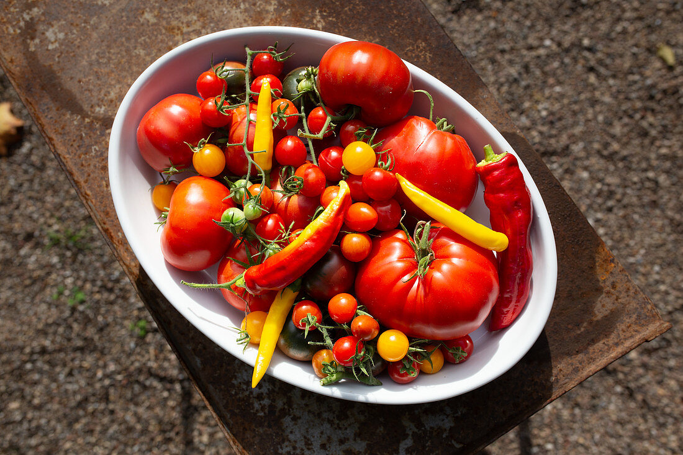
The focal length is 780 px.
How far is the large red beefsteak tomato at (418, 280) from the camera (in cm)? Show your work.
Edges: (354, 281), (498, 280)
Physical size ≈ 11.1 cm
Size in the image = √((498 - 354)² + (281 - 280)²) = 144 px
Distance from the camera = focal length × physical size / size in the image = 780 × 11.1 / 144 = 60.1 cm
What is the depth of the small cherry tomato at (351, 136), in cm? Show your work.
Edges: (360, 120), (342, 147)
Physical size ≈ 2.6 cm
Size in the image = √((360 - 342)² + (147 - 120)²) = 32 px
Distance from the camera = focal length × physical size / size in the image = 780 × 2.6 / 32 = 63.4 cm
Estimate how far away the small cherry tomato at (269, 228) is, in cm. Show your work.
Edges: (255, 228), (284, 228)
Physical size ≈ 2.3 cm
Size in the image = 284 - 255 = 29 px
Distance from the camera = focal length × physical size / size in the image = 780 × 2.3 / 29 = 61.9 cm
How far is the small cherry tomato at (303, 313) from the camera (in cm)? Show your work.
Edges: (291, 317), (322, 317)
Physical size ≈ 2.4 cm
Size in the image = 322 - 291 = 31 px
Distance from the camera = focal length × physical size / size in the image = 780 × 2.4 / 31 = 60.4 cm
